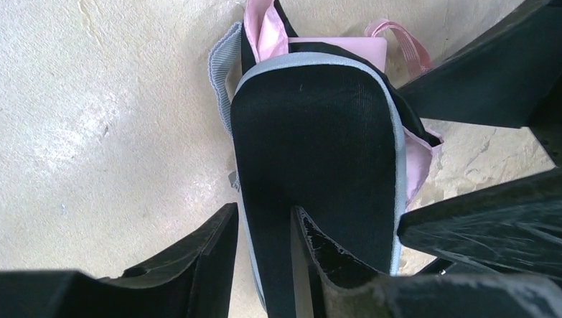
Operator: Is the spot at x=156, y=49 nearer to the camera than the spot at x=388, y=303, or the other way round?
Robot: The spot at x=388, y=303
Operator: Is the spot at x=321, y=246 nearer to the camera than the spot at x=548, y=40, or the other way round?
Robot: The spot at x=321, y=246
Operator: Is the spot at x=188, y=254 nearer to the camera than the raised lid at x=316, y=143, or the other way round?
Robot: The spot at x=188, y=254
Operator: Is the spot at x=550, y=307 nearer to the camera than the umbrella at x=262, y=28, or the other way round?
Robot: The spot at x=550, y=307
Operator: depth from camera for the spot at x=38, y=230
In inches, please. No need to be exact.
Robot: 7 inches
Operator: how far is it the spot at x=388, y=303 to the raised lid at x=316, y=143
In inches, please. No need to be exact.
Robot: 4 inches
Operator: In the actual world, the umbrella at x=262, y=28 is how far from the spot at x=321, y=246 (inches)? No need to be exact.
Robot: 4 inches
